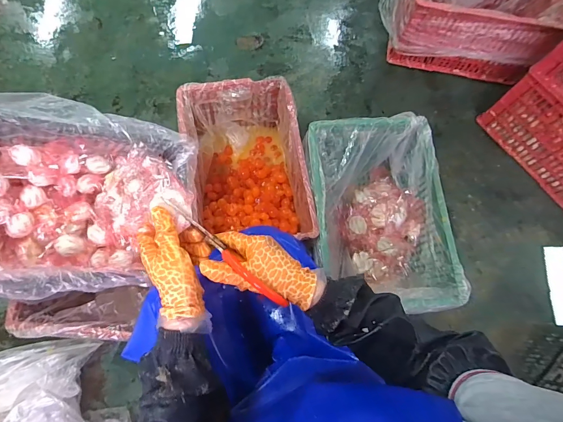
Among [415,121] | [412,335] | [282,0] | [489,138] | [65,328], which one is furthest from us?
[282,0]

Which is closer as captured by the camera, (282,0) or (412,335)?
(412,335)

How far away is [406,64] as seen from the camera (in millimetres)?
1165

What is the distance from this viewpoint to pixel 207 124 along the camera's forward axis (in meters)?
0.947

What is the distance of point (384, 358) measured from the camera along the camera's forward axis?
405 mm

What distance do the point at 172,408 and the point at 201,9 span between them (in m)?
1.331

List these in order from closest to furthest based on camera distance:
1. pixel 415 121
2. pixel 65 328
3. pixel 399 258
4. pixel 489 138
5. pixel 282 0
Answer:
pixel 65 328, pixel 415 121, pixel 399 258, pixel 489 138, pixel 282 0

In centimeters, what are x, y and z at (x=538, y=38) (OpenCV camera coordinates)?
(67.8, -45.7, 93.2)

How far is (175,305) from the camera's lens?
379mm

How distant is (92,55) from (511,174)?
4.744ft

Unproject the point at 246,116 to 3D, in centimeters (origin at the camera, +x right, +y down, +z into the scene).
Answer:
(-10.9, -28.6, 100.1)

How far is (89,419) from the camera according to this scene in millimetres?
802

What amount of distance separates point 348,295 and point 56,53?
4.363 feet

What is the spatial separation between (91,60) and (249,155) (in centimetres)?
68.7

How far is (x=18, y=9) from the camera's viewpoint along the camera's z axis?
116.8cm

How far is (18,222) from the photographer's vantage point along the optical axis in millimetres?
584

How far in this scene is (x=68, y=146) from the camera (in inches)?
25.38

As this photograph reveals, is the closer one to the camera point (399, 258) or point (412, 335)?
point (412, 335)

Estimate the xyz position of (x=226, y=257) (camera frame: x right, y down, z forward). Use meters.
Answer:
(-0.070, 0.058, 0.410)

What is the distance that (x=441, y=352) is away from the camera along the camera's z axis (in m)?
0.370

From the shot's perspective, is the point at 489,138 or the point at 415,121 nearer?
the point at 415,121

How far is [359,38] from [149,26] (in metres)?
0.772

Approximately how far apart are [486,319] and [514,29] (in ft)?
2.579
